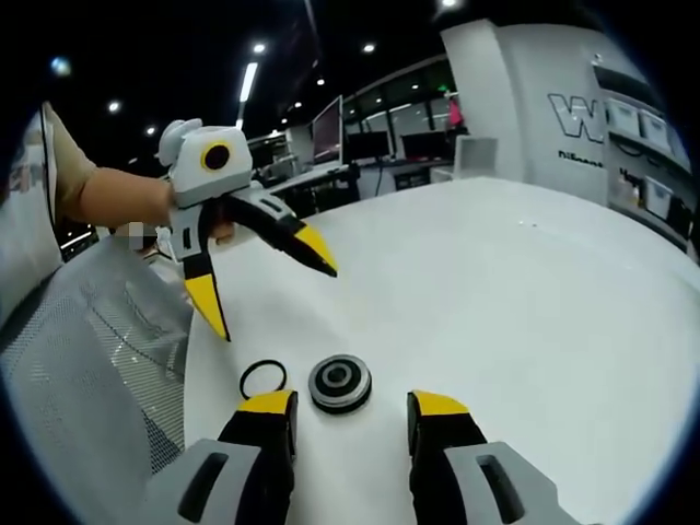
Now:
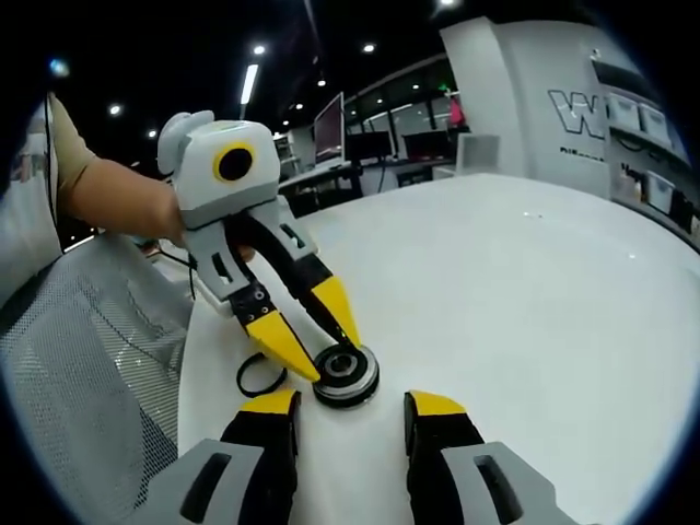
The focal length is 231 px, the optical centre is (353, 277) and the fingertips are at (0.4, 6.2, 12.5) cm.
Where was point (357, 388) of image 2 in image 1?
[351, 397]
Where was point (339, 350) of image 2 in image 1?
[335, 361]
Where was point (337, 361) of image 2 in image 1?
[333, 372]
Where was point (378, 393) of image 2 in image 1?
[372, 400]
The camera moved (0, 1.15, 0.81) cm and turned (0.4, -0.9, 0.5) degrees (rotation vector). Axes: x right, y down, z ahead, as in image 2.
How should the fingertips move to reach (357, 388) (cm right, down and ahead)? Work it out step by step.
Same point in image 1: (351, 397)
Lens distortion: too large to triangulate
Depth ≈ 11.8 cm
Right of the camera ≈ 0.2 cm
Down from the camera ≈ 6.1 cm
From the fingertips = (right, down, depth) − fingertips = (0.2, 6.1, 11.8) − (0.4, 6.2, 12.5) = (-0.2, -0.1, -0.7) cm
Between the fingers? yes
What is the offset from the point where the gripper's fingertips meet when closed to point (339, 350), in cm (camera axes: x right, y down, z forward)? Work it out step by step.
Same point in image 1: (335, 361)
Lens distortion: too large to triangulate
Depth ≈ 14.1 cm
Right of the camera ≈ -0.9 cm
Down from the camera ≈ 4.6 cm
From the fingertips = (right, down, depth) − fingertips = (-0.9, 4.6, 14.1) − (0.4, 6.2, 12.5) = (-1.3, -1.6, 1.6) cm
Between the fingers? no
